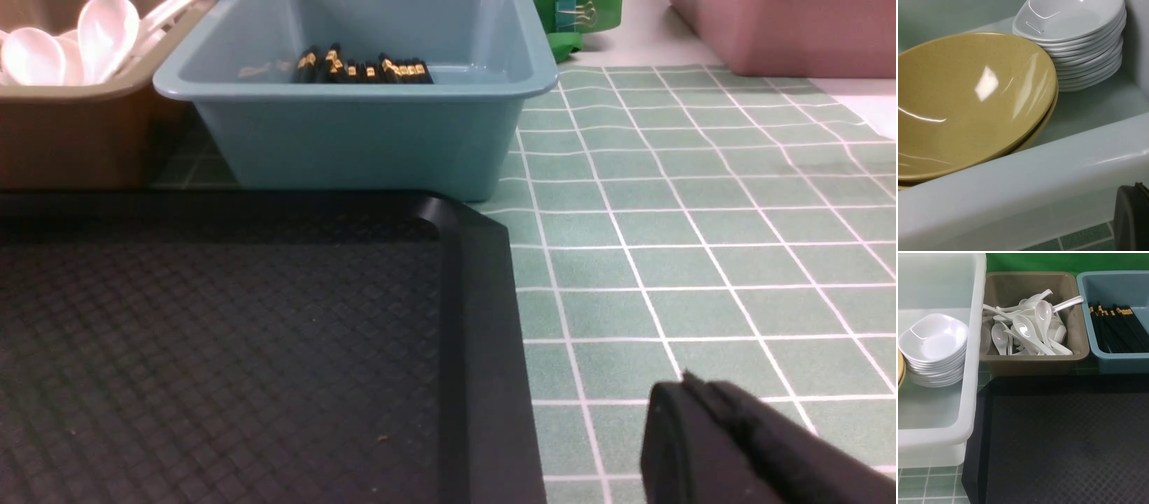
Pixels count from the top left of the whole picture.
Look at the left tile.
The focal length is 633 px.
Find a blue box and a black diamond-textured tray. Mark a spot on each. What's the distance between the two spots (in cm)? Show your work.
Blue box: at (350, 132), depth ≈ 37.0 cm
Black diamond-textured tray: at (210, 337), depth ≈ 31.7 cm
Offset in the image plane ≈ 12.8 cm
Depth offset = 37.0 - 31.7 = 5.3 cm
Total distance = √(offset in the image plane² + depth offset²) = √(12.8² + 5.3²) = 13.9 cm
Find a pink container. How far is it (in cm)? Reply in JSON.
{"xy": [777, 35], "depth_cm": 56.2}
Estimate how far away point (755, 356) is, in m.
0.317
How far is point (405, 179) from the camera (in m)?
0.407
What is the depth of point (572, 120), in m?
0.523
